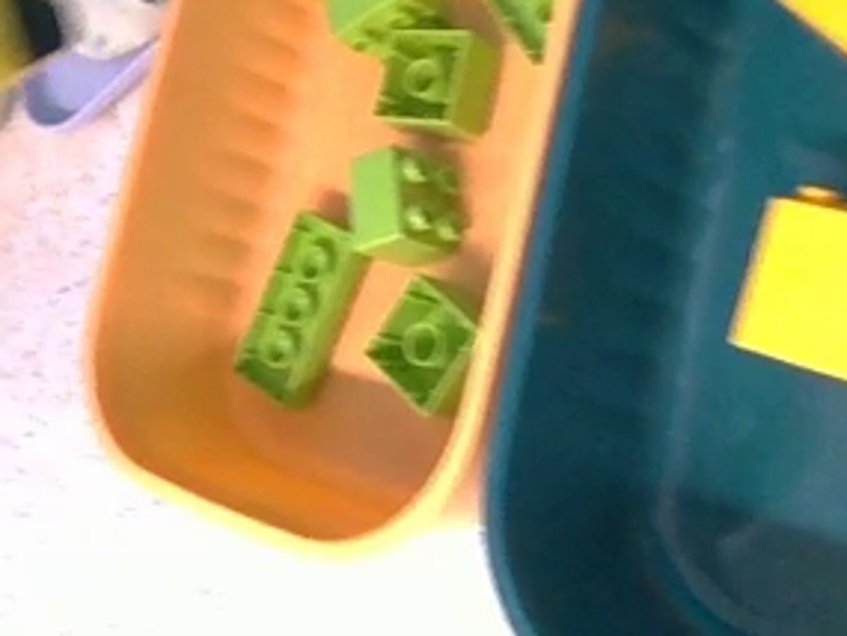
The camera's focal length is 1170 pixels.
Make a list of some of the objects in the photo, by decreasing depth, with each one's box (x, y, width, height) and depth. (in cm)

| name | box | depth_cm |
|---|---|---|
| green toy brick | [235, 211, 131, 196] | 41.1 |
| green toy brick | [374, 30, 125, 107] | 38.1 |
| green toy brick | [351, 146, 116, 119] | 36.3 |
| green toy brick | [366, 276, 112, 140] | 36.0 |

